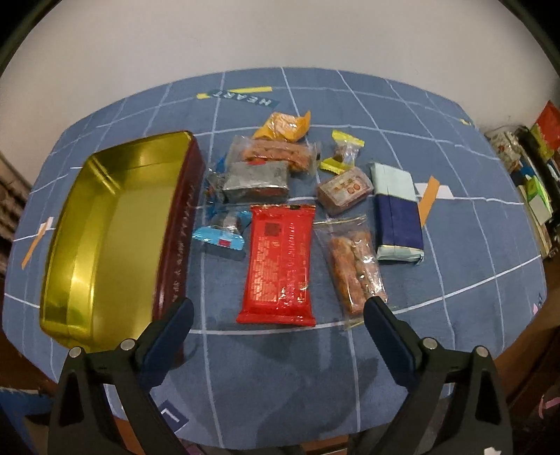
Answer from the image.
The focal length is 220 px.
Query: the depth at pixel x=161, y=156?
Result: 9.0 inches
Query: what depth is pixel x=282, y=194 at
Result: 8.1 inches
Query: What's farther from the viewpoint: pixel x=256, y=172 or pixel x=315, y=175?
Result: pixel x=315, y=175
